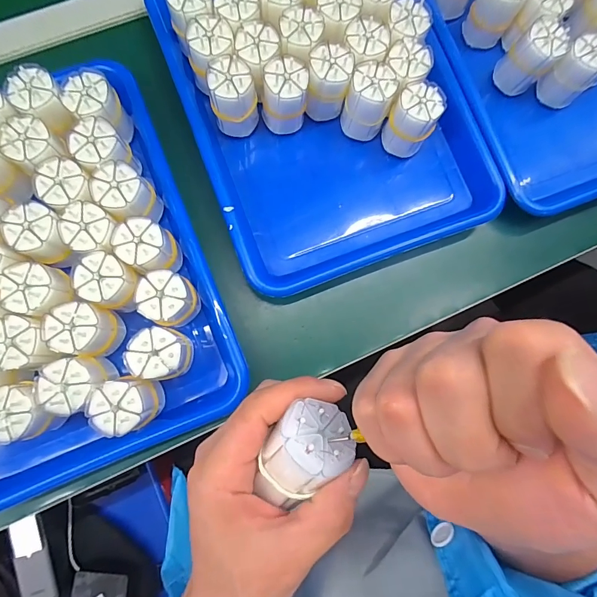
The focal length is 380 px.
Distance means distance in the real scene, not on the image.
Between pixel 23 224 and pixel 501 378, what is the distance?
1.069 feet

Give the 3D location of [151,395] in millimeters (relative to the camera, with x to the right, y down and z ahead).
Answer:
(-113, 75, 295)

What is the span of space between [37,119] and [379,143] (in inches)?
11.48

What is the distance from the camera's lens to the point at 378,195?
1.224ft

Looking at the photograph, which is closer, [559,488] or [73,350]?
[559,488]

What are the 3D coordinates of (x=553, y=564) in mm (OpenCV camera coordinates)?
(172, 179, 259)

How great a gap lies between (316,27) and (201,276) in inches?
9.11

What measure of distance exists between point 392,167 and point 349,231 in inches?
3.24

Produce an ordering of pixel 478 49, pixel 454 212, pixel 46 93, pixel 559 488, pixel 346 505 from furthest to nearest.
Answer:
pixel 478 49, pixel 454 212, pixel 46 93, pixel 346 505, pixel 559 488

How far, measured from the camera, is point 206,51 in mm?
317

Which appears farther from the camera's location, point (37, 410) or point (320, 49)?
point (320, 49)

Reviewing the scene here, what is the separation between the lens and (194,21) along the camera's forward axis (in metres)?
0.318

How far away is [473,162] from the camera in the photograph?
361 mm

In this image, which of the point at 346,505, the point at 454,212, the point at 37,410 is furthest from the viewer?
the point at 454,212

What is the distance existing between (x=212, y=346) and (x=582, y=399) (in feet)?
0.924

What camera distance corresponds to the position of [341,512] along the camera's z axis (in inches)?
6.93

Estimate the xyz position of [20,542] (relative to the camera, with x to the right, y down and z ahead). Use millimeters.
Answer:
(-402, 353, 556)

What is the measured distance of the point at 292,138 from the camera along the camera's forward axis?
375 mm

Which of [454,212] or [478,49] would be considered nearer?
[454,212]

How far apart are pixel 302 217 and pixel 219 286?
102 mm

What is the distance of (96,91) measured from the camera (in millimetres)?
304

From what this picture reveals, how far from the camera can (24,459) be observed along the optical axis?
1.043 feet

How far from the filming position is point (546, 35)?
0.334 metres
